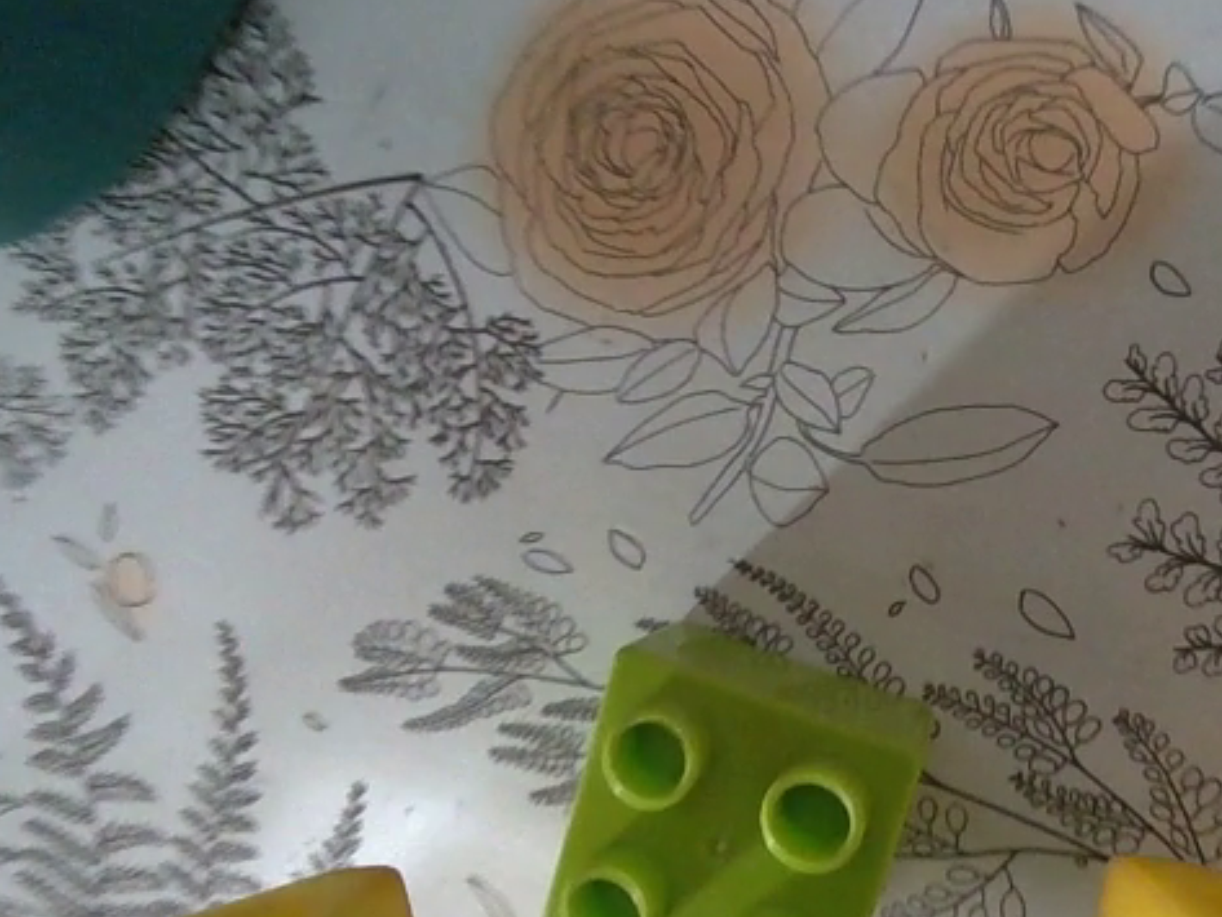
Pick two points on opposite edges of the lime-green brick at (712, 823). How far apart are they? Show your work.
Physical size ≈ 3.1 cm
Edge pixels: (580, 779), (884, 880)
Apparent size = √((884 - 580)² + (880 - 779)²) = 320 px
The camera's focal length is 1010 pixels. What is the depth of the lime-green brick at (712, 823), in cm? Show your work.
Distance from the camera = focal length · physical size / apparent size = 1010 · 3.1 / 320 = 9.8 cm
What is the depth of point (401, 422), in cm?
12.5
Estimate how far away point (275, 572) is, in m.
0.131
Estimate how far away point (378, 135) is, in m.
0.124
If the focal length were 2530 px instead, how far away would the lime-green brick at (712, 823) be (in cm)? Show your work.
Distance from the camera = focal length · physical size / apparent size = 2530 · 3.1 / 320 = 24.5 cm
